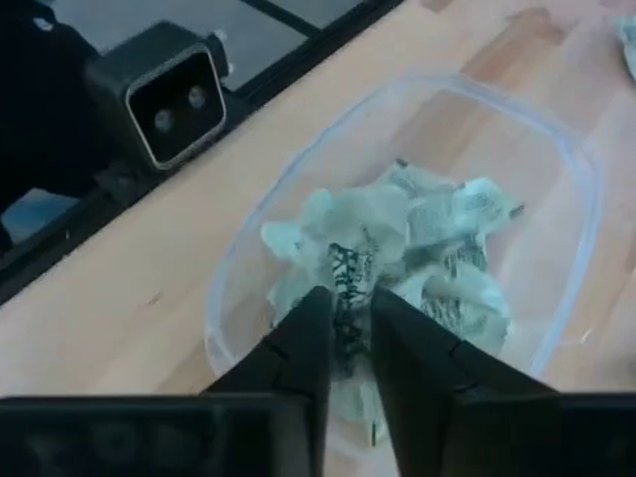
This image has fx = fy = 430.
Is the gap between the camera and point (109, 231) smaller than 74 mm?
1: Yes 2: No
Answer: 2
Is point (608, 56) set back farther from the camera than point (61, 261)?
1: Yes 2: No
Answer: 1
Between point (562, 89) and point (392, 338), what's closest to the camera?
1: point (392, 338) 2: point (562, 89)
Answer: 1
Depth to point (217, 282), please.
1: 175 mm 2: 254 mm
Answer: 1
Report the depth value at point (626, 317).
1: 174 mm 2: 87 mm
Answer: 1
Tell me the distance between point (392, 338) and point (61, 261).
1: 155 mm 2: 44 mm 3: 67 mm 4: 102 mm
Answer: 1
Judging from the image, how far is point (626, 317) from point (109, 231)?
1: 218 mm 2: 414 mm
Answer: 1
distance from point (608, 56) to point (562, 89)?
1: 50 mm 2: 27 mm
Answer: 1
